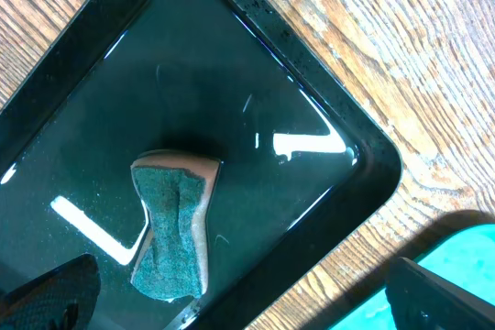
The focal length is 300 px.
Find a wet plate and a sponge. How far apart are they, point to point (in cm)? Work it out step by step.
Wet plate: at (191, 76), depth ≈ 18.5 cm
Sponge: at (174, 174), depth ≈ 17.0 cm
Difference across the image ≈ 6.1 cm
Depth difference = 18.5 - 17.0 = 1.5 cm
Straight-line distance = √(difference across the image² + depth difference²) = √(6.1² + 1.5²) = 6.3 cm
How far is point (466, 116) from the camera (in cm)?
20.7
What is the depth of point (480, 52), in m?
0.196
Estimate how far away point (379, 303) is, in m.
0.241
